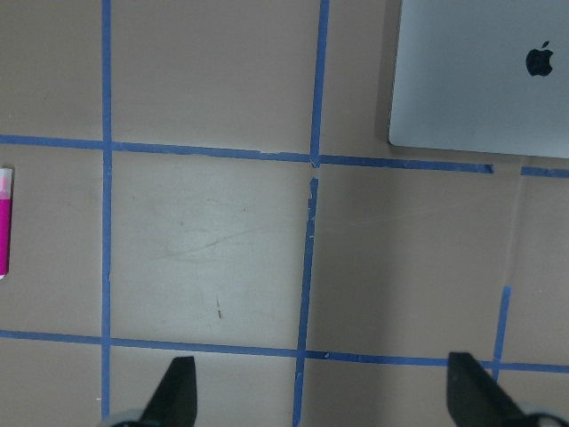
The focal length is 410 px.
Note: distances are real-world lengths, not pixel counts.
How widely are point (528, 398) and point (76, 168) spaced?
0.62 metres

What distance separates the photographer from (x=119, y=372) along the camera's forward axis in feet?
1.70

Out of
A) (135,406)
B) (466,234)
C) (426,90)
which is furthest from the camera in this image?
(135,406)

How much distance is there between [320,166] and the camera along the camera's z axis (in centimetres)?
47.7

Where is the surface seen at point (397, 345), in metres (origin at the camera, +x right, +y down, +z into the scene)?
(0.137, 0.161, 0.509)

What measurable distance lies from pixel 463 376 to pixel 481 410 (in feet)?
0.04

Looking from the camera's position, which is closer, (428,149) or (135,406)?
(428,149)

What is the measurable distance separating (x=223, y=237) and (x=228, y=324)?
0.355ft

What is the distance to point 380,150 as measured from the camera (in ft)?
1.55

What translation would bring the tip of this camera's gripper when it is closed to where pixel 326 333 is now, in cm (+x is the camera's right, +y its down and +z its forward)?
(3.7, 8.8, 34.7)

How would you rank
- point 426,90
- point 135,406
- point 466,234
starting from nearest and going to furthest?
point 426,90
point 466,234
point 135,406

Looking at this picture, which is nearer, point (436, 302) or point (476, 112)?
point (476, 112)

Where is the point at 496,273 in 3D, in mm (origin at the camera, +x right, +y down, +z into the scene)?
(251, 70, 493)

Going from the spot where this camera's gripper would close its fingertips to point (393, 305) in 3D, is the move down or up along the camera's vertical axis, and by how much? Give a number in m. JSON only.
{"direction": "down", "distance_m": 0.052}

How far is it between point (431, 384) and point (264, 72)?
1.409 ft

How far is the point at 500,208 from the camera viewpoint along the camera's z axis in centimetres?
48.2

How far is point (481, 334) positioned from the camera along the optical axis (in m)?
0.51

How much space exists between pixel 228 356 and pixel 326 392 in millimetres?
132

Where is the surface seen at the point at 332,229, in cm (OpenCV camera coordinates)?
(5.3, 1.6, 48.8)

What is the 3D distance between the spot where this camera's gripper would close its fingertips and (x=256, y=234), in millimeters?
335

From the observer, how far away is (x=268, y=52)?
18.06 inches

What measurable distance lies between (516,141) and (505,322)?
21.7 cm

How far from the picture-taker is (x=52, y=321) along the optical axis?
0.51 meters

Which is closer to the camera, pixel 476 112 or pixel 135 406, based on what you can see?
pixel 476 112

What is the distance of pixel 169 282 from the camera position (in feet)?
1.64

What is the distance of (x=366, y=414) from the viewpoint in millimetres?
523

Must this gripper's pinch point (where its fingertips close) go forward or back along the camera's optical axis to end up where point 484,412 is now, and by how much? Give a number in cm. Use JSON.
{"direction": "back", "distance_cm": 4.3}
